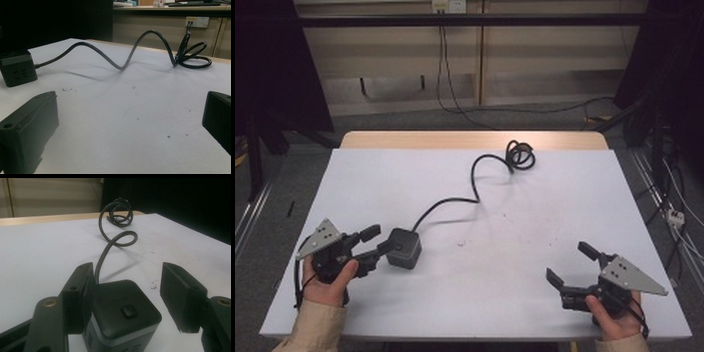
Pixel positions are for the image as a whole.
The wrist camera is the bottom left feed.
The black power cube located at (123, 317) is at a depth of 131 mm.
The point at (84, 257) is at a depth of 303 mm.
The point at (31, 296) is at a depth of 203 mm.
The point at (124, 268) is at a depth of 299 mm.
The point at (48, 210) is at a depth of 1456 mm.
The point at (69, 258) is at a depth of 288 mm.
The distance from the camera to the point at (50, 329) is 53 mm.
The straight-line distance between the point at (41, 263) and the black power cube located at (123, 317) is 191 mm.
